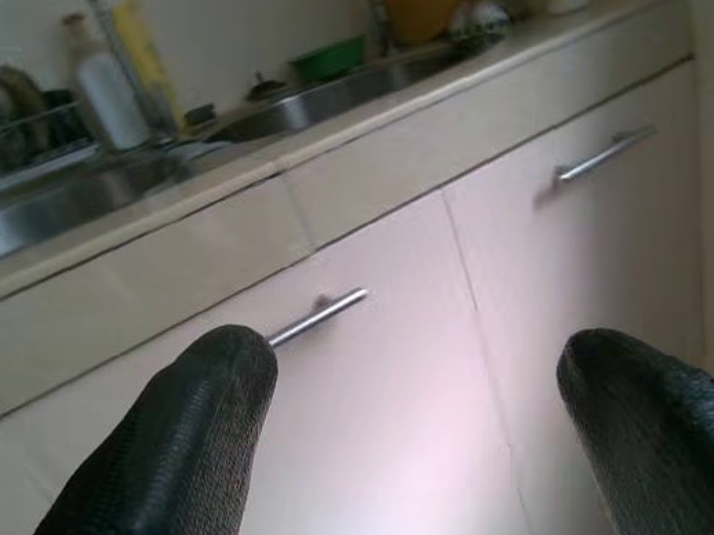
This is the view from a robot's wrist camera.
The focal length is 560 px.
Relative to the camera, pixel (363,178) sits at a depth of 47.3 cm.
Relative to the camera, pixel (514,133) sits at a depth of 54.9 cm.
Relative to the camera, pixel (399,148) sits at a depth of 48.5 cm.
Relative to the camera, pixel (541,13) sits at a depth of 79.3 cm.
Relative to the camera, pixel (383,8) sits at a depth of 97.5 cm.
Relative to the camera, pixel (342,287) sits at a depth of 48.7 cm.
